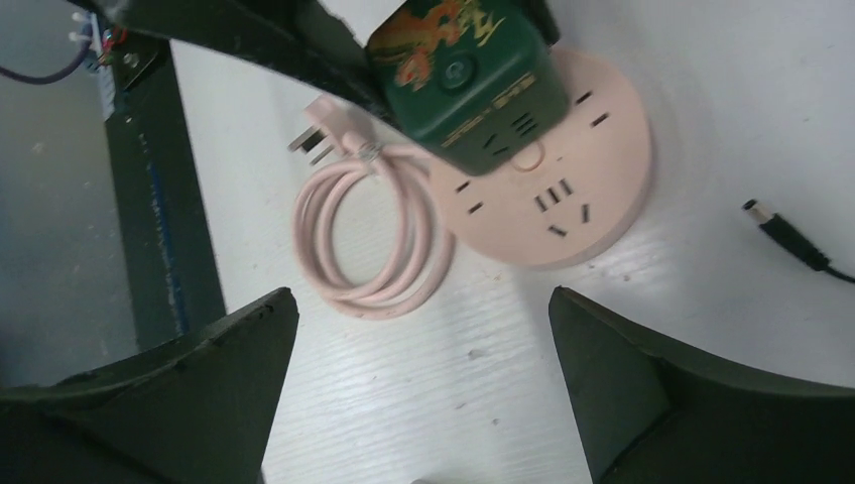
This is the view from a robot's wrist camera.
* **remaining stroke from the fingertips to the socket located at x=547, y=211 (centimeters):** 5.2
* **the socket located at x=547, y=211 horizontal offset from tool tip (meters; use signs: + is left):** -0.054
